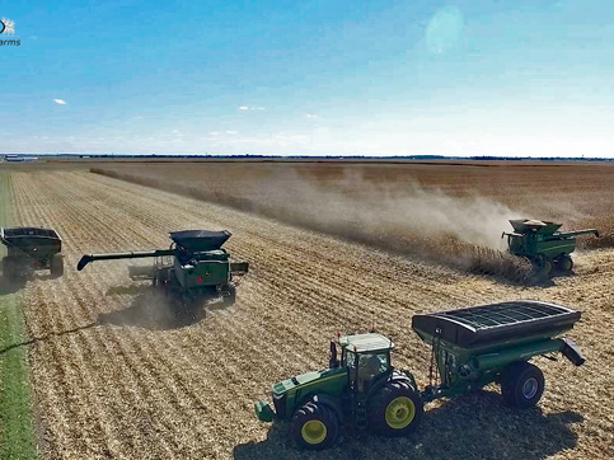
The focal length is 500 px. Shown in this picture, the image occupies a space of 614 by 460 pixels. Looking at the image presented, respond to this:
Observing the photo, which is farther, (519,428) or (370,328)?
(370,328)

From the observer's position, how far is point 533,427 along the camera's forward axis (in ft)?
31.1

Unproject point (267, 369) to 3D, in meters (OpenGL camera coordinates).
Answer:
(-0.94, -3.36, -12.22)

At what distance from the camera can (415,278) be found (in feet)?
67.1

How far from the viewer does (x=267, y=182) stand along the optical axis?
79.1 metres

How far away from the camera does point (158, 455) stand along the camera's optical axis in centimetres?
888

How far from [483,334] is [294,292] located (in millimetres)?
10186

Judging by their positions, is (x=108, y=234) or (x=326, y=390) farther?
(x=108, y=234)

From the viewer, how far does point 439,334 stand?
32.3 ft

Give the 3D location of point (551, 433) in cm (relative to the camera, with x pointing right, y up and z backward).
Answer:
(458, -383, -922)

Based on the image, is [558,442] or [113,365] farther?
[113,365]

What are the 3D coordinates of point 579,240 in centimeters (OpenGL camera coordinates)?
(1461, -58, -2632)

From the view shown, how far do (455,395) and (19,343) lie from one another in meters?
11.5

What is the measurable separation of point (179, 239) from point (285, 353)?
6189mm

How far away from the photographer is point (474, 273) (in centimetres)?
2109

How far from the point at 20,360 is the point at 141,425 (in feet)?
16.6

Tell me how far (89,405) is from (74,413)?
1.13 ft

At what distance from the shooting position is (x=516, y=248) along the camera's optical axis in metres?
21.8

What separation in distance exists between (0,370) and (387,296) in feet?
38.2

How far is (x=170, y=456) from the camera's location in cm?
884

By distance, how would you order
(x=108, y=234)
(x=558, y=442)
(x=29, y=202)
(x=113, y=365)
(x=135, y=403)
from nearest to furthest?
(x=558, y=442) → (x=135, y=403) → (x=113, y=365) → (x=108, y=234) → (x=29, y=202)

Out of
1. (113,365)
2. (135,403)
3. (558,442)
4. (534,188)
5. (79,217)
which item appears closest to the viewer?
(558,442)

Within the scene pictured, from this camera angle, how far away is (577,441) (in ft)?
29.4
